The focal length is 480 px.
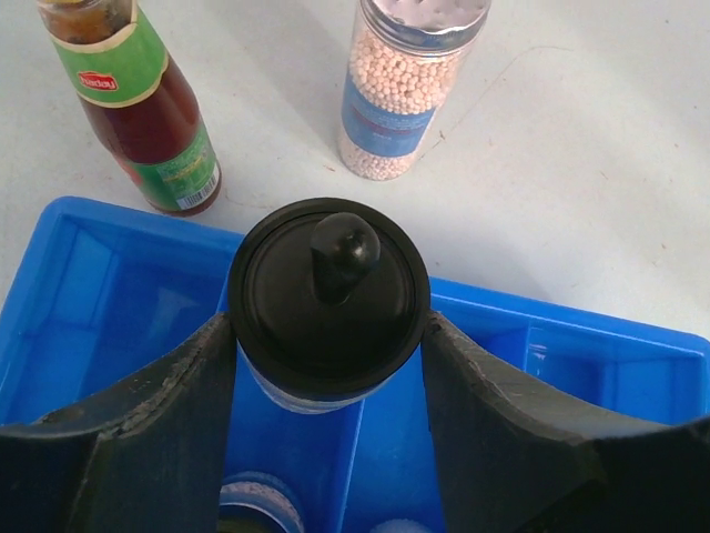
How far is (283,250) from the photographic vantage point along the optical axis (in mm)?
138

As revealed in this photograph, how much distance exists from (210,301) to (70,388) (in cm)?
9.2

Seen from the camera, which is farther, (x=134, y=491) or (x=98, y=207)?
(x=98, y=207)

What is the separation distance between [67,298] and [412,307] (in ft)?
0.65

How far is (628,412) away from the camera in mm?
291

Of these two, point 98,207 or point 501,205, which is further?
point 501,205

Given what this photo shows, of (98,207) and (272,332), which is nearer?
(272,332)

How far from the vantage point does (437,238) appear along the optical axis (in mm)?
336

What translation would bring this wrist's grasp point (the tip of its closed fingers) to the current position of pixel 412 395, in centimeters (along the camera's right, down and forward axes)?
(4.3, 6.4, 15.4)

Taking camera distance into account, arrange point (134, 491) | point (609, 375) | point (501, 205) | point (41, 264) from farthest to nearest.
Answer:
point (501, 205) > point (609, 375) > point (41, 264) > point (134, 491)

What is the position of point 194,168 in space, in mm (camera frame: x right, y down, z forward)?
(-91, -55, 266)

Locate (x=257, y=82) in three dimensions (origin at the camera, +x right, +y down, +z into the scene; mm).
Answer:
(-72, -136, 349)

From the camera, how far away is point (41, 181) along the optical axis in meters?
0.31

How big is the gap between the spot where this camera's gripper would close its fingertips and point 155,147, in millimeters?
142

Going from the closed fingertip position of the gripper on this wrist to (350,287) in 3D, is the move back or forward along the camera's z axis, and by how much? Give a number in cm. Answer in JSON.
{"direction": "back", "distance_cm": 3.4}

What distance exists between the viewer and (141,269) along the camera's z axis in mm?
296

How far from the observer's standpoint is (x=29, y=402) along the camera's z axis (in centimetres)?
22.7

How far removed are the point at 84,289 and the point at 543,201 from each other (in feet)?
1.01

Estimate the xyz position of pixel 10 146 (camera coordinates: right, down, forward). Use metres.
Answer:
(-0.237, -0.083, 0.316)

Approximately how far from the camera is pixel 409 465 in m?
0.29

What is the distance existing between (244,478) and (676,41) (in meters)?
0.47

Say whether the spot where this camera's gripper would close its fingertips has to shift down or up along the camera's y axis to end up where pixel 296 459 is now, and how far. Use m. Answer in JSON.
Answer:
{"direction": "down", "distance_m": 0.098}

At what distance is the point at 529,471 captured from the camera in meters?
0.07

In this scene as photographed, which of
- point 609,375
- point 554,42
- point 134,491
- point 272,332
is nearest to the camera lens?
point 134,491

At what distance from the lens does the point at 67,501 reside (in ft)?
0.18

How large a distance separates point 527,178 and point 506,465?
1.034ft

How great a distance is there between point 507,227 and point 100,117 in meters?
0.26
